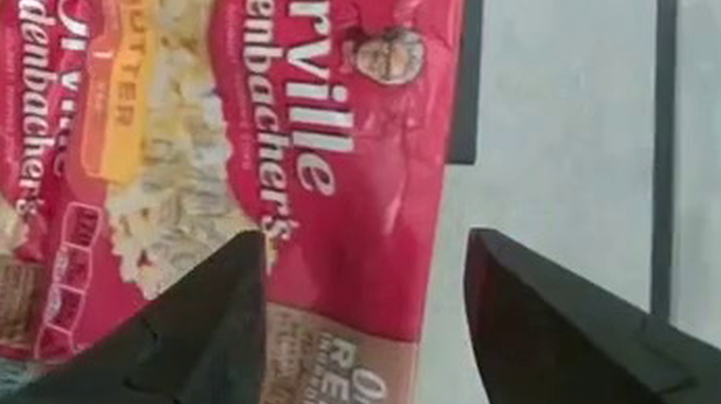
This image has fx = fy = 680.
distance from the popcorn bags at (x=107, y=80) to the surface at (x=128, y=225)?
About 1.4 inches.
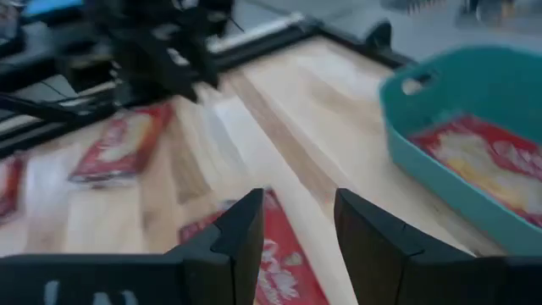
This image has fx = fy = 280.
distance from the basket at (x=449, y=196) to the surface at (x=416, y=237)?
About 7.7 inches.
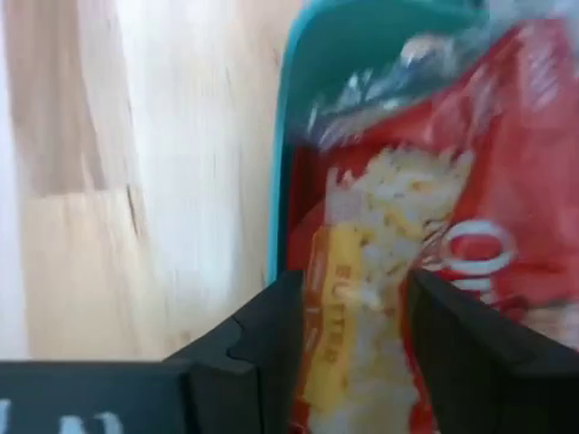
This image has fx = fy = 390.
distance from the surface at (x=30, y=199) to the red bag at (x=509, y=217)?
About 6.4 inches.
